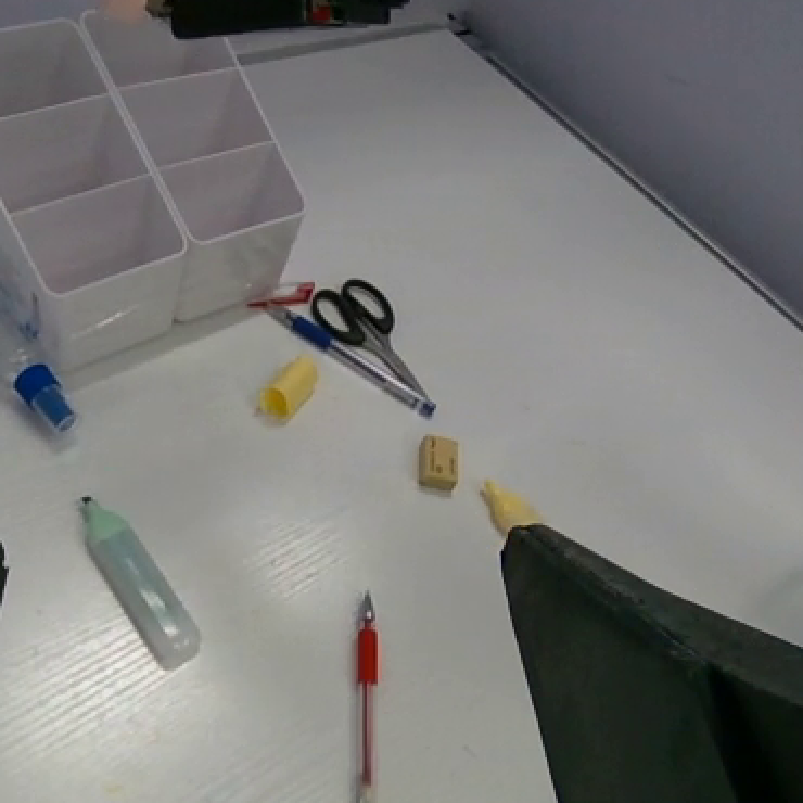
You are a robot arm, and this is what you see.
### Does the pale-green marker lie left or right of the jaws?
left

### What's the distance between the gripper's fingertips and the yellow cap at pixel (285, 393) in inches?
about 15.0 inches

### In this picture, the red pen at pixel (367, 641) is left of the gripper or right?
right

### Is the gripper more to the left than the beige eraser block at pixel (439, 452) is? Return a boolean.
true

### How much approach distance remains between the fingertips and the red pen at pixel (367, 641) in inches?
about 4.9 inches

